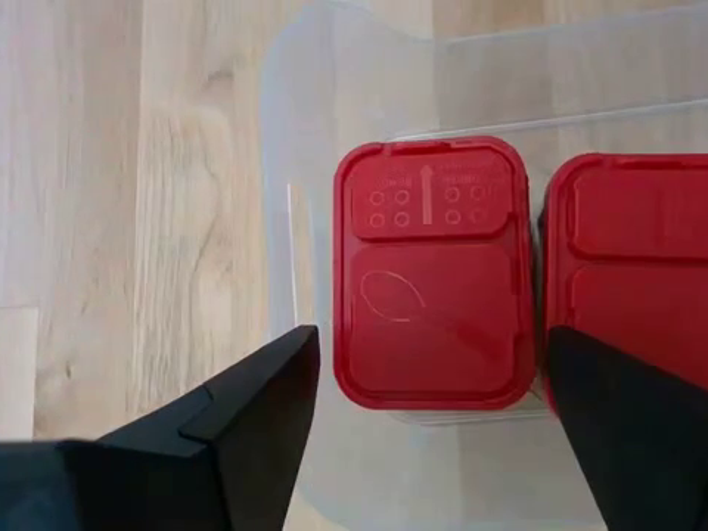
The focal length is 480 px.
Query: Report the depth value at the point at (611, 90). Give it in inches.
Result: 7.5 inches or so.
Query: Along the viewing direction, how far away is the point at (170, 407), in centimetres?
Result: I'd say 7.1 centimetres.
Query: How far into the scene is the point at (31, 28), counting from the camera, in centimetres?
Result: I'd say 24.8 centimetres.
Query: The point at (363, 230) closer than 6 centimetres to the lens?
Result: No.
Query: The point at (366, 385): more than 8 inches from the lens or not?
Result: No.
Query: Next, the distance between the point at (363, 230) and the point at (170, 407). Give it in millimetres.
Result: My estimate is 58 millimetres.
